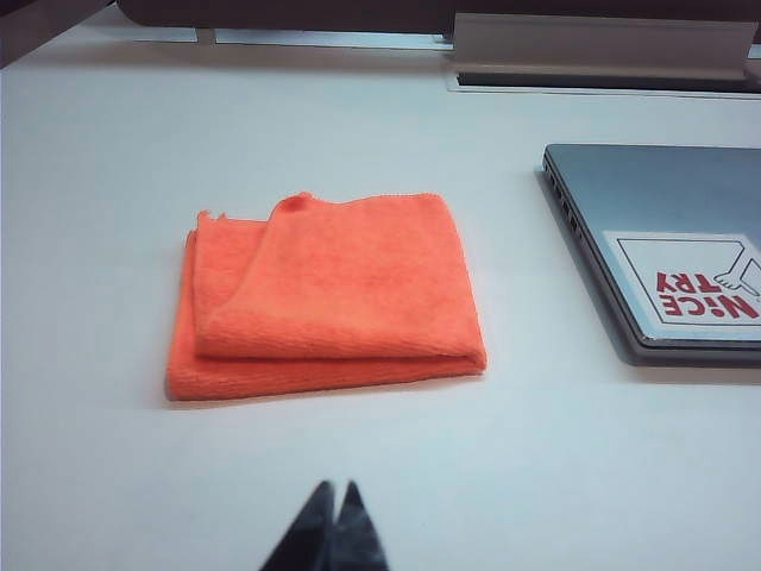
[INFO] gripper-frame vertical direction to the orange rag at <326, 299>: down
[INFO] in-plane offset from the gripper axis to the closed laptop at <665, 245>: right 17.5 centimetres, down 6.0 centimetres
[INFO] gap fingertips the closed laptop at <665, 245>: 30.3 centimetres
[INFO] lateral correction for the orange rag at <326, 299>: left
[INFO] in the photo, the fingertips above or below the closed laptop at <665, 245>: below
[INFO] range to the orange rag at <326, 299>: 29.3 centimetres
